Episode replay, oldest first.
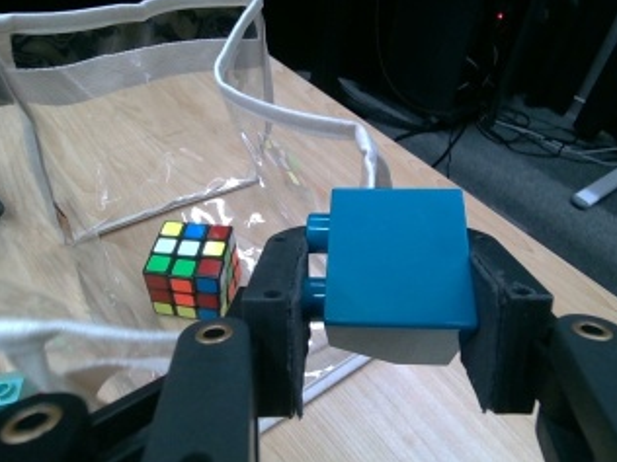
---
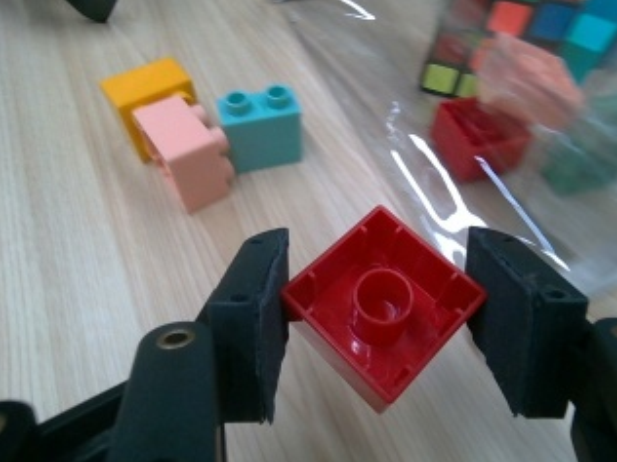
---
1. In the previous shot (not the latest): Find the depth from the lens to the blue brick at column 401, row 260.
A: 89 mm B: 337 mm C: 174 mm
A
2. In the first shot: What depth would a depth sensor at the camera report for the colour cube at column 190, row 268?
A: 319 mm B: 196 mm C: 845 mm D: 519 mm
A
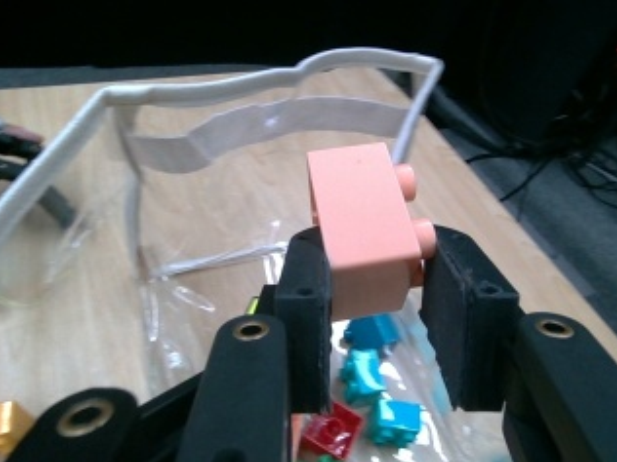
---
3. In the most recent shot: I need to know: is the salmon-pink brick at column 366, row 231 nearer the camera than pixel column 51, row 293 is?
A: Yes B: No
A
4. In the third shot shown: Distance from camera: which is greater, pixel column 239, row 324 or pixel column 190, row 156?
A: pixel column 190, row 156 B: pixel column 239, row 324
A
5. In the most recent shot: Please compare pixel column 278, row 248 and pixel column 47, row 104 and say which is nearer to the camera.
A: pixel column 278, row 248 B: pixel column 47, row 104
A
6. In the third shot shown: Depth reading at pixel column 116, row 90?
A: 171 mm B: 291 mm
A
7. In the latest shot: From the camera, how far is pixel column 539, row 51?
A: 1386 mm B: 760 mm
A
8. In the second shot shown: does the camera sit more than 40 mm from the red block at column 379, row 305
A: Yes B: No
A
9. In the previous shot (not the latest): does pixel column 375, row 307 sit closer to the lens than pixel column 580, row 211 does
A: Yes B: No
A
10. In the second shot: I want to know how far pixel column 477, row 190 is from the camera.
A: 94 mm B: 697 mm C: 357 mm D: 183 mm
D
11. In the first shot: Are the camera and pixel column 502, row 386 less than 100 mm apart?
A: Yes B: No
A
